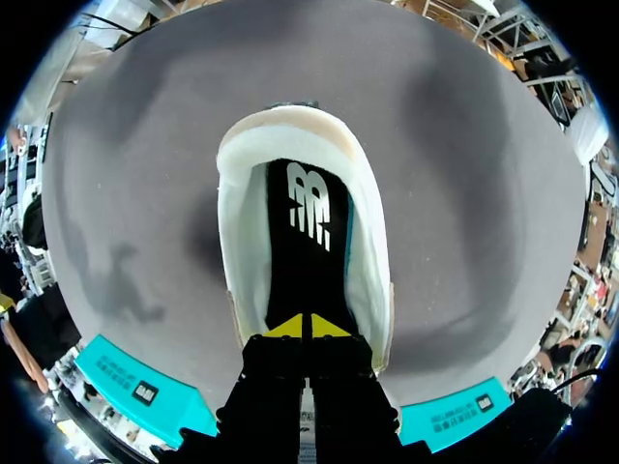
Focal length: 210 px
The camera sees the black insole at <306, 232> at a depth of 14cm.
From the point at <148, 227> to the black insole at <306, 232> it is 19cm.
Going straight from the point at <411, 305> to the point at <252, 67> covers 30cm.
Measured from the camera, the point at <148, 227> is 19cm away.
